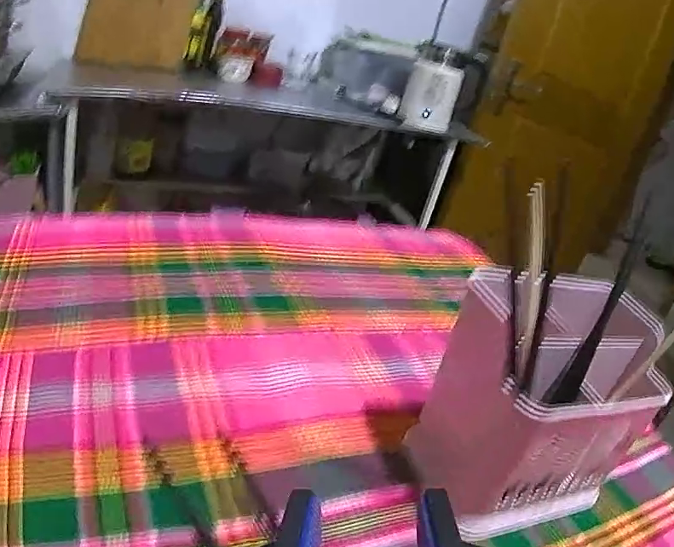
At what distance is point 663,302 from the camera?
9.372ft

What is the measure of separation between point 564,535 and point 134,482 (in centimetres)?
29.1

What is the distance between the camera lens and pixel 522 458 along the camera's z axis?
0.887 feet

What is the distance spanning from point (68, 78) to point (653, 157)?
139.59 inches

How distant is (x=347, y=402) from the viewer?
0.382 meters

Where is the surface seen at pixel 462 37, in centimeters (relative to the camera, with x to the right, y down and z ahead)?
(43.4, -88.1, 174.9)

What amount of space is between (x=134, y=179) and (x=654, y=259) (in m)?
3.611

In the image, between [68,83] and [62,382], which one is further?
[68,83]

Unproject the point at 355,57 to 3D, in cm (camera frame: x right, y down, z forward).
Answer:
(4.6, -65.1, 147.5)

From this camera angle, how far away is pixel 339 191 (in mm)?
1705

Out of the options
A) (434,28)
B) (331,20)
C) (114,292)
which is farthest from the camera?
(434,28)

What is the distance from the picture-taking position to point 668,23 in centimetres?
154.3

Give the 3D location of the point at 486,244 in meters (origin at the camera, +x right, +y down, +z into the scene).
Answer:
(0.525, -0.113, 1.804)

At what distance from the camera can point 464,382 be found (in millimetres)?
303

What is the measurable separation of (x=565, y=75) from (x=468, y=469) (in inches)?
63.62

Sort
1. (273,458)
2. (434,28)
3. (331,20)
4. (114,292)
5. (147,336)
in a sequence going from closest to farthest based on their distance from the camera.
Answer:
(273,458)
(147,336)
(114,292)
(331,20)
(434,28)

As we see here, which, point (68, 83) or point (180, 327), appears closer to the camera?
point (180, 327)

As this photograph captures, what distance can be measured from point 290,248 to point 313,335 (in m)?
0.175

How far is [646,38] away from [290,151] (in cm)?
135.6

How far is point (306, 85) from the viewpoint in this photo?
5.114 ft

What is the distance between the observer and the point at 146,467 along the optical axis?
28.8cm

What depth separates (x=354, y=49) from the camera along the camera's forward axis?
56.80 inches

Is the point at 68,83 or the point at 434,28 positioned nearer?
the point at 68,83
